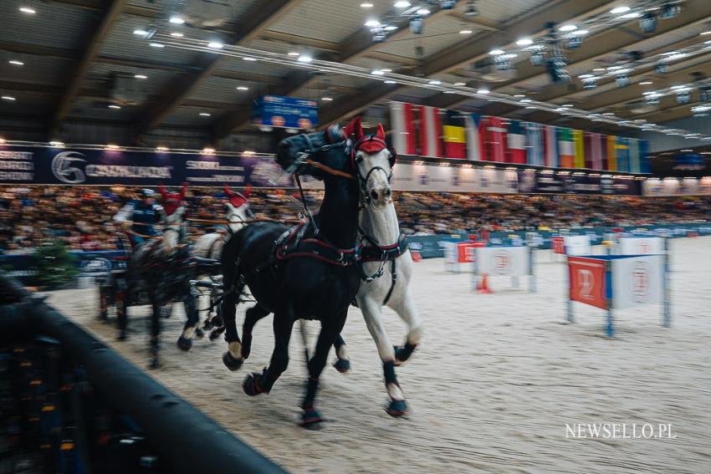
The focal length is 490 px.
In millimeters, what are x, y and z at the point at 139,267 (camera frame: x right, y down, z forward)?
(-2824, 404, 6445)

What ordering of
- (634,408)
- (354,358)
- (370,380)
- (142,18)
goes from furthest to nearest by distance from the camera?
1. (142,18)
2. (354,358)
3. (370,380)
4. (634,408)

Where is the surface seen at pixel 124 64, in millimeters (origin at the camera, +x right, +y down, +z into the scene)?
(-8596, -6404, 18344)

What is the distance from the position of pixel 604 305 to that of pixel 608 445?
368 cm

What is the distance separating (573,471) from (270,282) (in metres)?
2.43

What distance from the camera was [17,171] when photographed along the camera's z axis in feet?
60.2

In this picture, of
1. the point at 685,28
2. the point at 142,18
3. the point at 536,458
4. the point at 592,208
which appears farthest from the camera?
the point at 592,208

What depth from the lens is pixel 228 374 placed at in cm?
522

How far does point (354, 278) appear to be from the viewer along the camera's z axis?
3623mm

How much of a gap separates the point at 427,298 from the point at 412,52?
13180mm

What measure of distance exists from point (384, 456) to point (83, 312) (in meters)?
8.61

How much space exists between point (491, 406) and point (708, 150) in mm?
45824

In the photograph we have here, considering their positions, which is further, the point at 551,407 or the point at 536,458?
the point at 551,407

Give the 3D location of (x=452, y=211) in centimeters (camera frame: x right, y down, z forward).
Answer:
(579, -149, 2934)

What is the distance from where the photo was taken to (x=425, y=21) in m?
16.3

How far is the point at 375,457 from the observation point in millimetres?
3098

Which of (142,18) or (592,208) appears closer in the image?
(142,18)

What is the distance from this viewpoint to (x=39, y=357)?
245 cm

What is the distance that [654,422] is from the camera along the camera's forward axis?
11.7ft

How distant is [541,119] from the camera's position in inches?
1238

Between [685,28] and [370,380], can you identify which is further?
[685,28]

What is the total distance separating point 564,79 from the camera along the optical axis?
16234mm

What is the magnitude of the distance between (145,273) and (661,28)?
63.3ft
